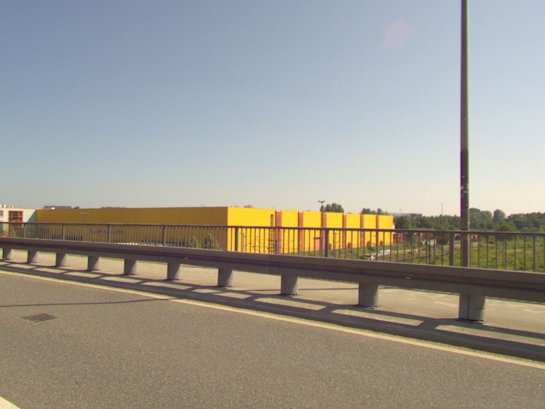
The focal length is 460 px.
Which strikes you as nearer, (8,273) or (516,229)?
(516,229)

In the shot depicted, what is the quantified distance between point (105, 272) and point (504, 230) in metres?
7.85

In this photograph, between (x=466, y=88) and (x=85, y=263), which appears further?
(x=85, y=263)

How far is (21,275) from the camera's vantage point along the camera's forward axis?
999 centimetres

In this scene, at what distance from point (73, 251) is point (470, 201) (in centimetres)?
824

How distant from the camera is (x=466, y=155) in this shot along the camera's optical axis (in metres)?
8.73

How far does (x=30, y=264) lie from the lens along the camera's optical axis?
1154 centimetres

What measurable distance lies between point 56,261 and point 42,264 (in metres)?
1.02

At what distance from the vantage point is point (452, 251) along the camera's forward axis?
851 centimetres

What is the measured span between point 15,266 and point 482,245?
417 inches

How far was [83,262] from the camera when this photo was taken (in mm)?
12078

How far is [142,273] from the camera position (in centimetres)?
977

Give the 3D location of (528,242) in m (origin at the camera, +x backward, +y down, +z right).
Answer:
(-7.89, 0.59, 4.08)

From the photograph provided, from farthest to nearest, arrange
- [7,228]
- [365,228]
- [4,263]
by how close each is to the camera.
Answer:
[7,228] → [4,263] → [365,228]

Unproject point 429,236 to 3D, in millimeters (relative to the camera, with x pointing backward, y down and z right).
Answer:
(-8805, 575, 2841)

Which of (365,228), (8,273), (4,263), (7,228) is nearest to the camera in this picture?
(365,228)

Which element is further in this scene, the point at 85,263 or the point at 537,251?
the point at 85,263

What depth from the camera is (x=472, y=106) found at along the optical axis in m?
8.90

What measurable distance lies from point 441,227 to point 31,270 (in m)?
9.01

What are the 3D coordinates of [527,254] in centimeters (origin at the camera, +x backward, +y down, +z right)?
(-785, 77, 404)

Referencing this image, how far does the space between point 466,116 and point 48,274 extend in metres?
9.11

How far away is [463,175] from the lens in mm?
8768

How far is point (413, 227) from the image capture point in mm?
8937
